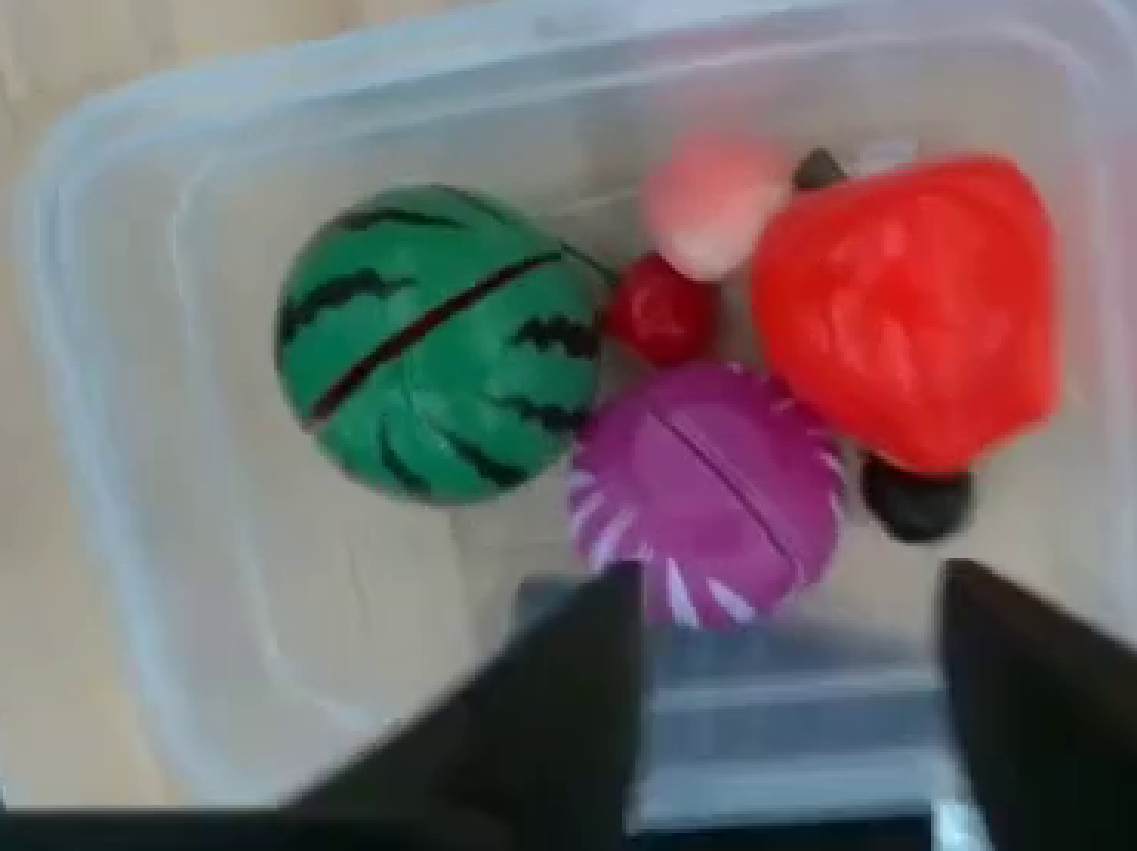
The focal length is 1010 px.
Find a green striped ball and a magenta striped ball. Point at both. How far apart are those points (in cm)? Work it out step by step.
Green striped ball: at (439, 340), depth ≈ 16.5 cm
Magenta striped ball: at (713, 494), depth ≈ 17.5 cm
Difference across the image ≈ 5.2 cm
Depth difference = 17.5 − 16.5 = 1.0 cm
Total distance = √(difference across the image² + depth difference²) = √(5.2² + 1.0²) = 5.3 cm
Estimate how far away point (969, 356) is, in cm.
15.8
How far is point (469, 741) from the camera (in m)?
0.067
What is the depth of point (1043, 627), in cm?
8.8
